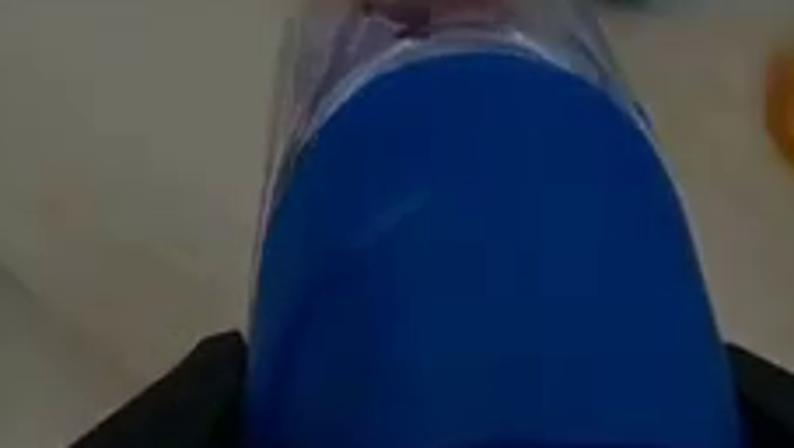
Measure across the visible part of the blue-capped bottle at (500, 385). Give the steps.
Actual size: about 3.7 cm
Edges: (246, 385), (732, 385)
Size in pixels = 732 - 246 = 486 px
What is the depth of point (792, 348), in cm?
27.3
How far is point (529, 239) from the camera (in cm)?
8.4
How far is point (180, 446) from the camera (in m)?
0.08
